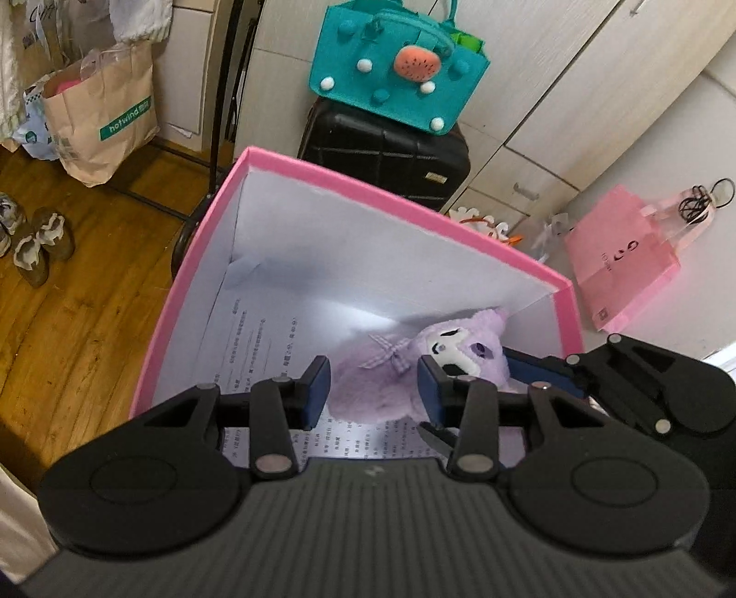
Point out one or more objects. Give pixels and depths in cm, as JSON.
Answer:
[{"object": "purple plush", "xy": [391, 392], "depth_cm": 16.1}, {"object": "pink box", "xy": [284, 165], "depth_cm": 14.8}]

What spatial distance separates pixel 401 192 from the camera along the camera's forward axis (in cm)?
74.8

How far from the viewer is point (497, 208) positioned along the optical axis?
1.085 m

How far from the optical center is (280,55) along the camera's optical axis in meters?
0.671

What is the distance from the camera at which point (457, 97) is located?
0.571 meters

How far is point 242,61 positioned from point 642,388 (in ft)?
3.289

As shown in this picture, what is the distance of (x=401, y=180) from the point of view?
0.716 metres

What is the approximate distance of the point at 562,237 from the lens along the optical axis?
36.25 inches

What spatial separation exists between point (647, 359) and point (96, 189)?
1.311 meters

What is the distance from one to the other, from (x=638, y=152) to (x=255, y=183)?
1.108 m

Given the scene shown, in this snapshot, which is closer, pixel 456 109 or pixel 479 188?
pixel 456 109

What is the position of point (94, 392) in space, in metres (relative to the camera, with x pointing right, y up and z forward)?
(-0.684, -0.265, 0.614)

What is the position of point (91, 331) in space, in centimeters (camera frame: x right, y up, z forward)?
(-73.7, -12.2, 67.5)

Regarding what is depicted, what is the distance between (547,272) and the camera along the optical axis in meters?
0.192

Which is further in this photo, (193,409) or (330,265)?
(330,265)

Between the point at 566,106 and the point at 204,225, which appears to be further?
the point at 566,106

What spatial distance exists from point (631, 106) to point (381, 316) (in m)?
0.973

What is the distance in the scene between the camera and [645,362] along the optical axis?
0.120 m
